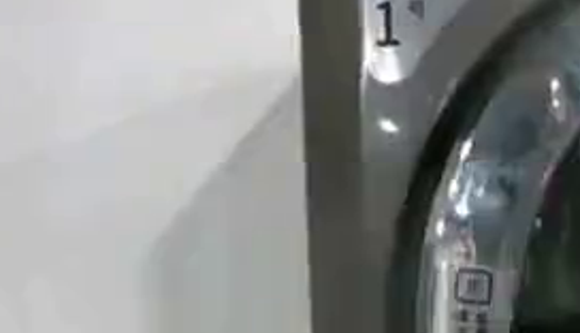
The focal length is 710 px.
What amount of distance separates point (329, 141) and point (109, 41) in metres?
0.88

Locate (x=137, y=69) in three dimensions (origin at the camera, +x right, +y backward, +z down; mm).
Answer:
(-251, -1305, -161)

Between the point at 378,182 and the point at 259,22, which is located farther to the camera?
the point at 259,22

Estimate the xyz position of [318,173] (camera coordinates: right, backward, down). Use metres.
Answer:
(0.023, -0.528, 0.006)

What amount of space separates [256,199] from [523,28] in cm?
80.0

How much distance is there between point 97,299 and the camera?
1.24 meters

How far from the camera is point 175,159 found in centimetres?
127.6

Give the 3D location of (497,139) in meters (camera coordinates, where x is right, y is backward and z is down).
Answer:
(0.152, -0.506, -0.020)

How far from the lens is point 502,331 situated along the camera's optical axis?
486 mm

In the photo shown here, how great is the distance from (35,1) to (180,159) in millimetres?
360

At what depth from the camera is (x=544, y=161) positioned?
498mm

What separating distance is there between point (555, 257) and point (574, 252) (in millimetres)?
17

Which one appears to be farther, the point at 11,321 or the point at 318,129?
the point at 11,321

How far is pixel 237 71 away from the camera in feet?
4.25

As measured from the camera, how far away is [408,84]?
51.0cm

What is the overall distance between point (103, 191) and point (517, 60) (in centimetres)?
90.8

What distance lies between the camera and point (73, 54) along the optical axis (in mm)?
1315

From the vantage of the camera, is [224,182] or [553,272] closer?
[553,272]

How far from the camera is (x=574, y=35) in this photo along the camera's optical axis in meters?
0.51

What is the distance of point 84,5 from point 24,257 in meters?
0.44

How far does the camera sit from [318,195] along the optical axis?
1.728 feet
